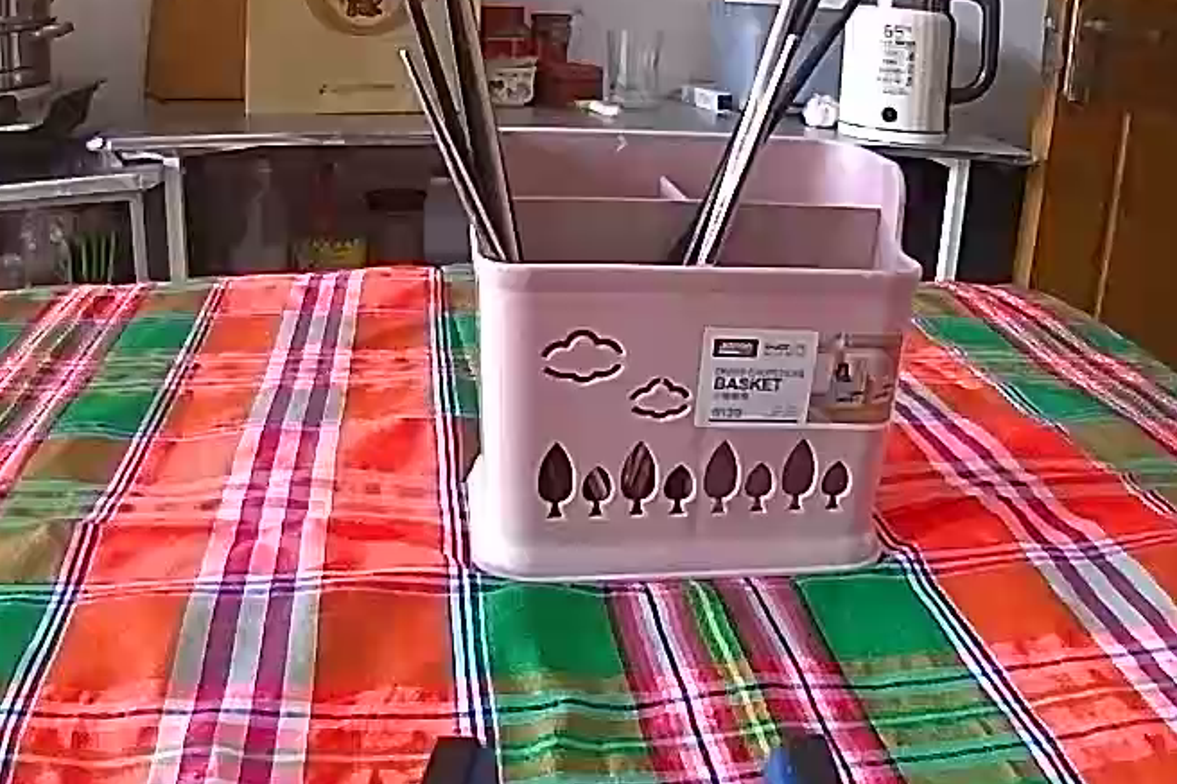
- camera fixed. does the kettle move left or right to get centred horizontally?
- Left.
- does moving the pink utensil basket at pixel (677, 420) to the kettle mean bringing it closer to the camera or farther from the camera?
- Farther.
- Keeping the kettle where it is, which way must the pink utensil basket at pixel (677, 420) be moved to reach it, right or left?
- Right.
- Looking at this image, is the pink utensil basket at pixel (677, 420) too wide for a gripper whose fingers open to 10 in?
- No.
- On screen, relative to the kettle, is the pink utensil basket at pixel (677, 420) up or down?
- Down.
